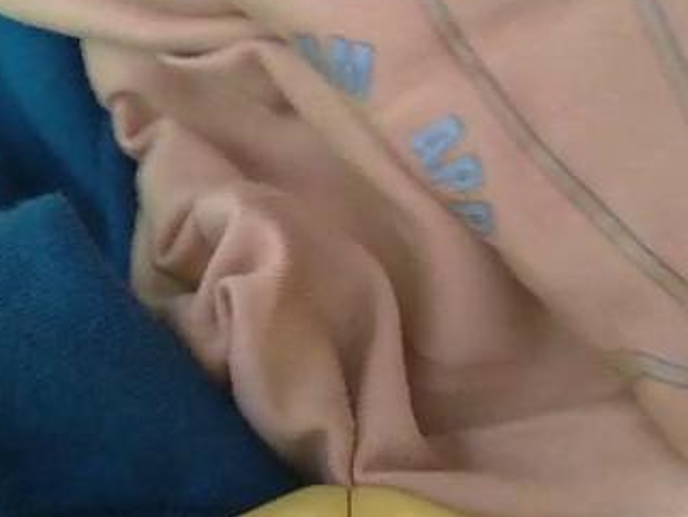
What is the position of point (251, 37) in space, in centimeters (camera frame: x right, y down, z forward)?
(-1.2, -2.8, 10.5)

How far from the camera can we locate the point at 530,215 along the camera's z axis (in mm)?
93

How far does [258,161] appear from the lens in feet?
0.363

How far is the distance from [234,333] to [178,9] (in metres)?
0.043

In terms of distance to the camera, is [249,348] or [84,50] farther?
[84,50]

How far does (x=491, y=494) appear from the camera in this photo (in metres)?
0.096

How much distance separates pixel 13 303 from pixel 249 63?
4.2 cm

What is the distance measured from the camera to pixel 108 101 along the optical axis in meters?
0.115

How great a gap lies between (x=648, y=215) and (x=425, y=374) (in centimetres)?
3.3

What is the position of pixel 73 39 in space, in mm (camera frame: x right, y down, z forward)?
(-40, -33, 123)

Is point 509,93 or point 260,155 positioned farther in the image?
point 260,155

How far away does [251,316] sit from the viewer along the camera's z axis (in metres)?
0.094

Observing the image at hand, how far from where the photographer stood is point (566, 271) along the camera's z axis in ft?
0.307

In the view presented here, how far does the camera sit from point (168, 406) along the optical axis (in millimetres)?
92

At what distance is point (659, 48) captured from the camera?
85 mm

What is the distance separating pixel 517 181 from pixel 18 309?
0.179 ft

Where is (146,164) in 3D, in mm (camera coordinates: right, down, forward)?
(-26, -13, 111)

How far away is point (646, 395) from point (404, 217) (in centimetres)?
3.4

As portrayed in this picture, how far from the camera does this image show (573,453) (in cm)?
10.1

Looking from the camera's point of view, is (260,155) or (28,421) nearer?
(28,421)
